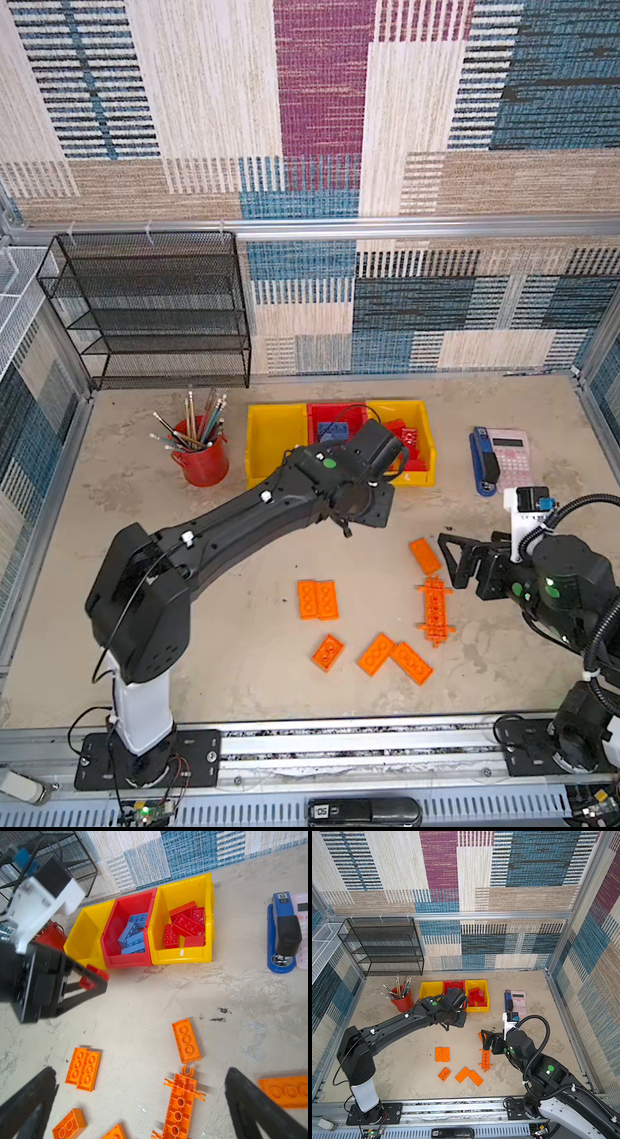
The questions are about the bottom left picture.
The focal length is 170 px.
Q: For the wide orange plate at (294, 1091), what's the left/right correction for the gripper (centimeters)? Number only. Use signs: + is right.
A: 19.0
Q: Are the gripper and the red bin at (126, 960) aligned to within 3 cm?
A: Nope
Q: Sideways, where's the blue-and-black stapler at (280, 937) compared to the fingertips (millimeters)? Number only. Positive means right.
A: 213
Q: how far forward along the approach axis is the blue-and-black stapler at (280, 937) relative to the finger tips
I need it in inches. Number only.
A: 7.7
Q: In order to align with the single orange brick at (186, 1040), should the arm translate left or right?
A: right
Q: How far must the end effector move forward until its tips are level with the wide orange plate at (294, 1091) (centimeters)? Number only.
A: 7.0
